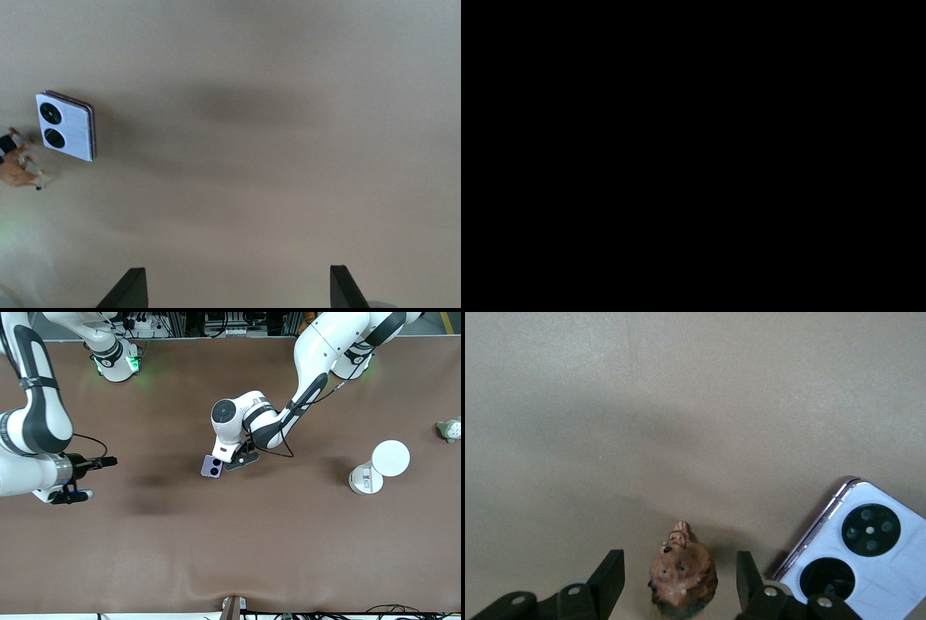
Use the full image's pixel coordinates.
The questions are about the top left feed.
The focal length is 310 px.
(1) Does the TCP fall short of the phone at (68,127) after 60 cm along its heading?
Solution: no
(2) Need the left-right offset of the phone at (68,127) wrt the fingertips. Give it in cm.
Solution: left: 24.3 cm
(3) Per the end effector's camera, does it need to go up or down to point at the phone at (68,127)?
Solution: up
